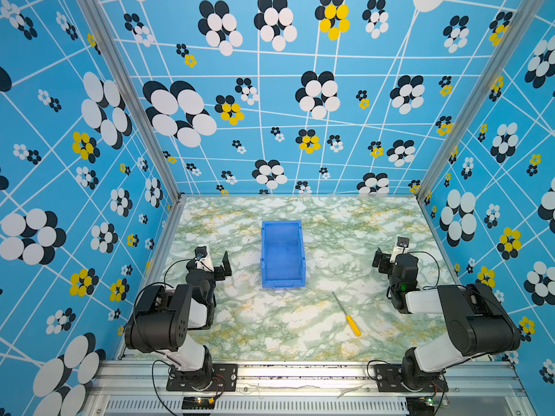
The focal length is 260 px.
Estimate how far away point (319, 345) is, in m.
0.81
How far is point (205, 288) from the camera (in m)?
0.73
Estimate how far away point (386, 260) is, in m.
0.86
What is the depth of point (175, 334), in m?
0.46
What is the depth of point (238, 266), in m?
1.00
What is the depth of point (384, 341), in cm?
81.8
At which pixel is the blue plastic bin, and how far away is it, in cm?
(282, 252), 102.7 cm
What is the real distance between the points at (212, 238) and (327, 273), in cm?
49.6
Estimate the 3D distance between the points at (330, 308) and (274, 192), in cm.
61.8
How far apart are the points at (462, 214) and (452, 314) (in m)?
0.65
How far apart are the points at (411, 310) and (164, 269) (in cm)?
85.8
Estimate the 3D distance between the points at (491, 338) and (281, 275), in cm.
64.3
